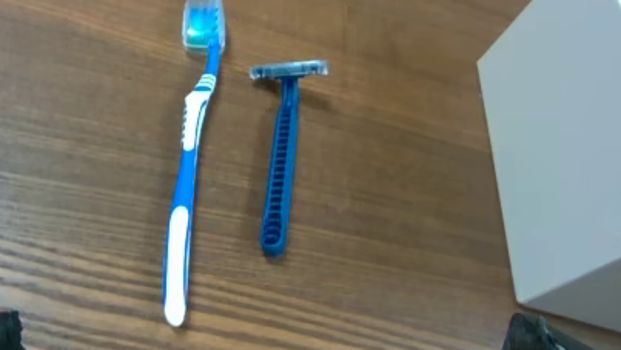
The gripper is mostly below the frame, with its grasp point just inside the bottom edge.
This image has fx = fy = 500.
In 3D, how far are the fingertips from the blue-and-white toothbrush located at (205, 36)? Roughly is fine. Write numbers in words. Two hundred sixteen millimetres.
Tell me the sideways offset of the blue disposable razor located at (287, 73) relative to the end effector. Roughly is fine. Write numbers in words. Right twelve millimetres.
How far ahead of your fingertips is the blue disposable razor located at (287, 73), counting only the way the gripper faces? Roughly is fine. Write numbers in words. Two hundred one millimetres.
